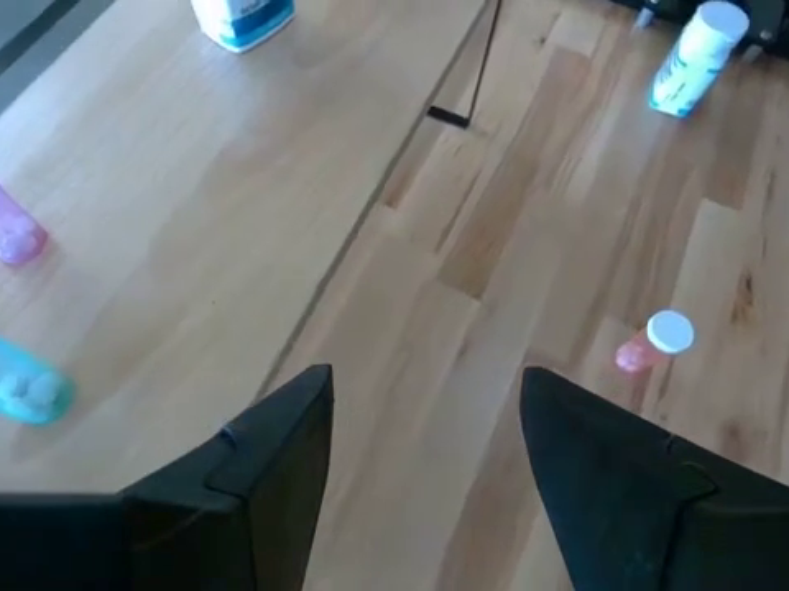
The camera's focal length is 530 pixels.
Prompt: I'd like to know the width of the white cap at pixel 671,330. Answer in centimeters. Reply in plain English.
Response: In reality, the white cap at pixel 671,330 is 3.0 cm wide.

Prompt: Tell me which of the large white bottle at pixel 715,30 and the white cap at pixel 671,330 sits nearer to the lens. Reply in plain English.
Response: Between the large white bottle at pixel 715,30 and the white cap at pixel 671,330, the one that comes first in depth is the white cap.

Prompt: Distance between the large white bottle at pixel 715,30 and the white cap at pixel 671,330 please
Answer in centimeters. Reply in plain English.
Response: The direct distance between the large white bottle at pixel 715,30 and the white cap at pixel 671,330 works out to 25.6 cm.

